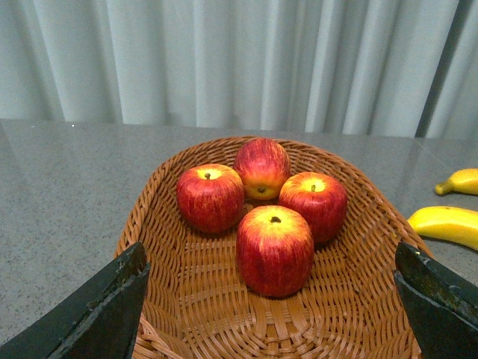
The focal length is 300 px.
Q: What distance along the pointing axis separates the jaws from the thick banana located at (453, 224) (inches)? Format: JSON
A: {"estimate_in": 7.2}
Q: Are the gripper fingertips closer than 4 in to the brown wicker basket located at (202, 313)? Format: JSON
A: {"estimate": false}
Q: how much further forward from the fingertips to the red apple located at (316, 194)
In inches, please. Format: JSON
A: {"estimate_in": 6.3}
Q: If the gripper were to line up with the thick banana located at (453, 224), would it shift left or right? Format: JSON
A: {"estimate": "right"}
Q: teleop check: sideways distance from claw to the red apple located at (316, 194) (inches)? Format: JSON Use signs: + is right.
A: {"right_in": 2.5}
